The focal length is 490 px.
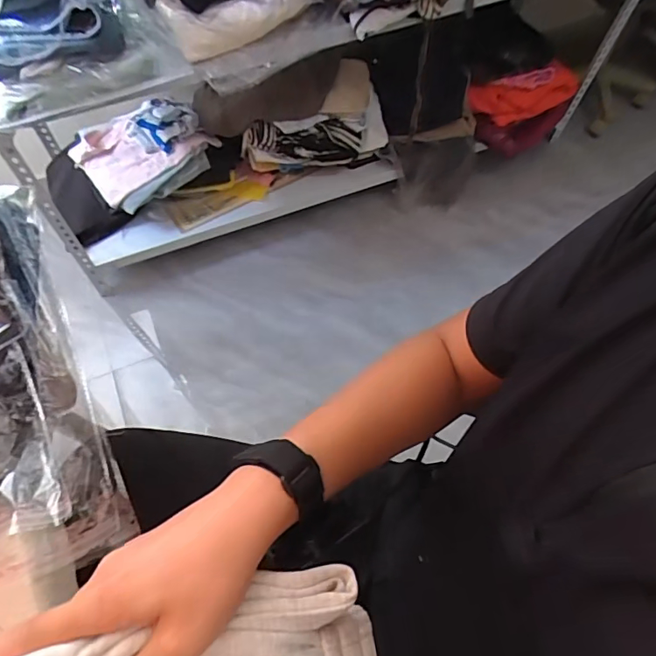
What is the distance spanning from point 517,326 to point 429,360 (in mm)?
78

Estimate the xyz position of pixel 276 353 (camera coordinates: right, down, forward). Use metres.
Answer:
(-0.137, 0.069, 1.312)

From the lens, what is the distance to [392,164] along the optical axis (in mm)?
1444

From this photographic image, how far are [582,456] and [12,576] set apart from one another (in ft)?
1.333

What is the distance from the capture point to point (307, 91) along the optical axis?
1.267 metres

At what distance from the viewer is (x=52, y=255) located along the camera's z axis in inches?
55.30

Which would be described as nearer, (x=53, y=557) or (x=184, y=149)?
(x=53, y=557)

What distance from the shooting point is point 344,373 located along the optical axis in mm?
1355

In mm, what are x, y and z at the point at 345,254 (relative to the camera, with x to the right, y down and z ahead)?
(53, -219, 1451)

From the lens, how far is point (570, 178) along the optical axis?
1.497 m

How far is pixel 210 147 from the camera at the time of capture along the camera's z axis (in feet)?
4.191

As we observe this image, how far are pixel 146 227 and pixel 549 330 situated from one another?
46.82 inches

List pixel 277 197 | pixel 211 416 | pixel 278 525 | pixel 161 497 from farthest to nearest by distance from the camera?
1. pixel 277 197
2. pixel 211 416
3. pixel 161 497
4. pixel 278 525

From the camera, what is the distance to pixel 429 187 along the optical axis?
4.963 feet

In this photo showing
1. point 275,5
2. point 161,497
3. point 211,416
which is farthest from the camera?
point 211,416

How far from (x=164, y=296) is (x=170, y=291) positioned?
0.024m

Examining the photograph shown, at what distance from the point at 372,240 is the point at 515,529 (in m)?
1.253

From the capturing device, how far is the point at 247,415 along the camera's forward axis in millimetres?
1283

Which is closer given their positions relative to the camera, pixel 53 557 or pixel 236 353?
pixel 53 557

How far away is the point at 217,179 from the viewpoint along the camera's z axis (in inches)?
53.09

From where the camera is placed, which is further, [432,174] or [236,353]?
[432,174]

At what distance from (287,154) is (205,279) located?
406 mm

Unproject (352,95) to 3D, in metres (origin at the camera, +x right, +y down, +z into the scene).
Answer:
(0.067, -0.650, 1.371)
